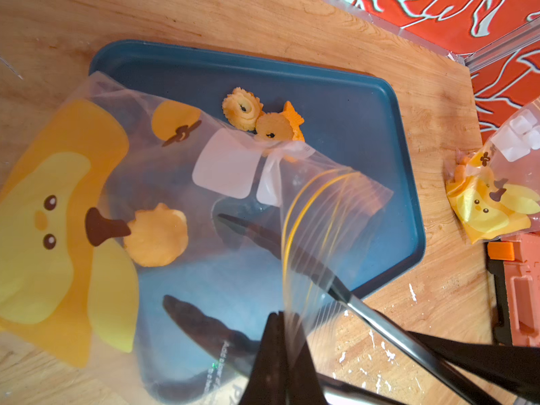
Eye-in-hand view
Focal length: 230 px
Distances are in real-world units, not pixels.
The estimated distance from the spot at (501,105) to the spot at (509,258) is 38 cm.
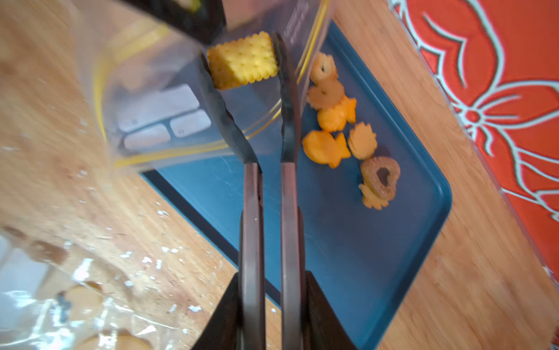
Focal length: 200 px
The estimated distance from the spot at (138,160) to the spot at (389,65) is 34 cm.
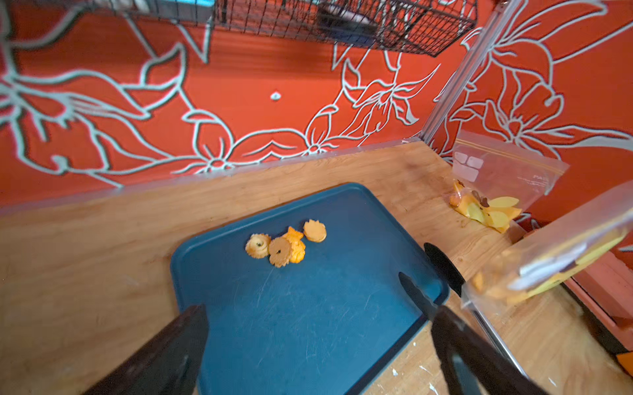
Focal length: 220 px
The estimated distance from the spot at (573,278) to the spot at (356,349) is 46 cm.
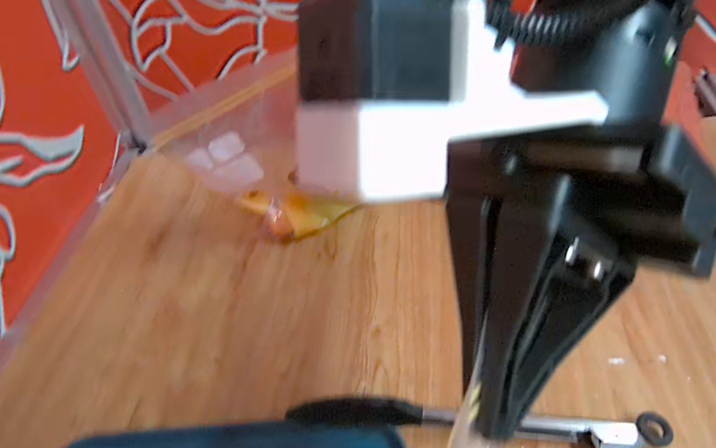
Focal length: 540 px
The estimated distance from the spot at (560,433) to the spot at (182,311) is 34 cm.
